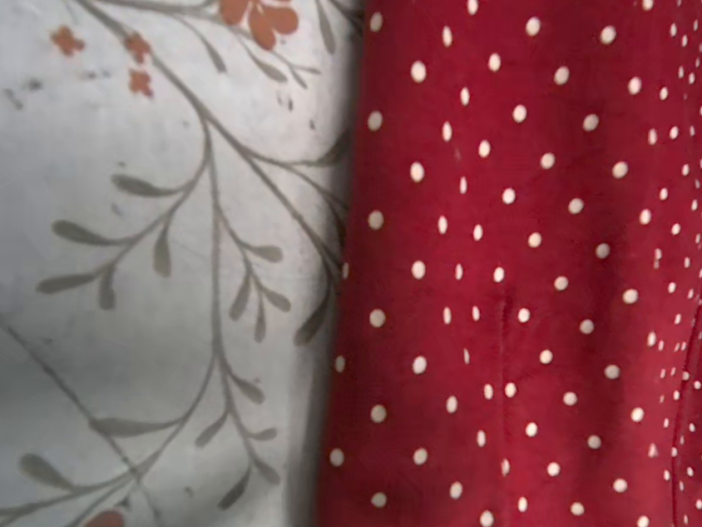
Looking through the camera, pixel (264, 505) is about 4.3 in away.
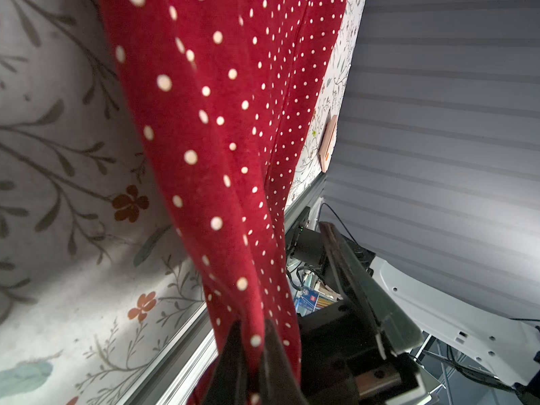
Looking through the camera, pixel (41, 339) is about 3.2 in away.
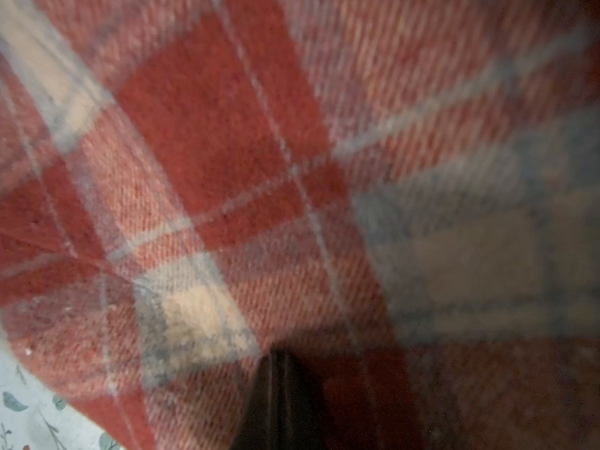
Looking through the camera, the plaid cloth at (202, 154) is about 3.1 in away.
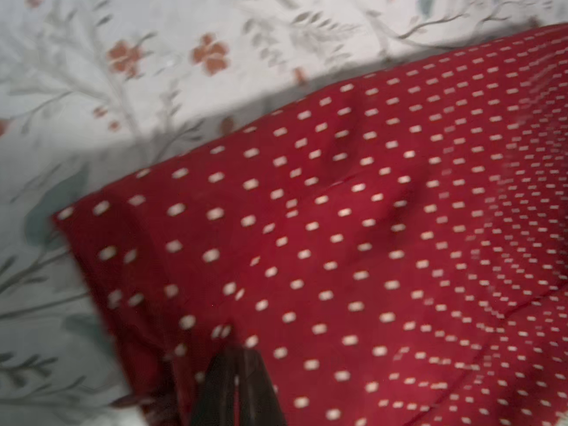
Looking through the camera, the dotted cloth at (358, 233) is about 6.1 in away.
